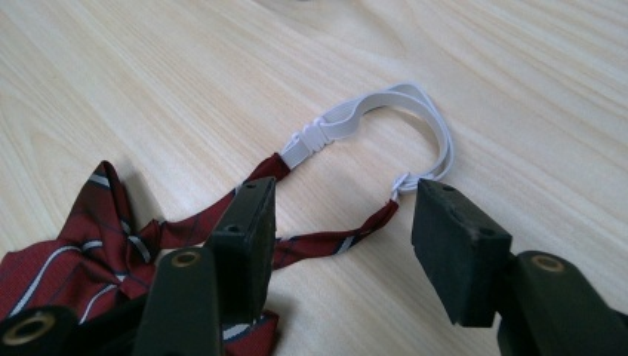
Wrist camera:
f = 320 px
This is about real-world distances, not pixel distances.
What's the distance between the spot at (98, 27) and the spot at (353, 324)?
23.2 centimeters.
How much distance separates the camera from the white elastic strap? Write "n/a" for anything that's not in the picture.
15.5 centimeters.
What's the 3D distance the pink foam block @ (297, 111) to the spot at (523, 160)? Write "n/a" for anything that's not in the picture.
n/a
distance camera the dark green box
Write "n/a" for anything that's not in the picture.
n/a
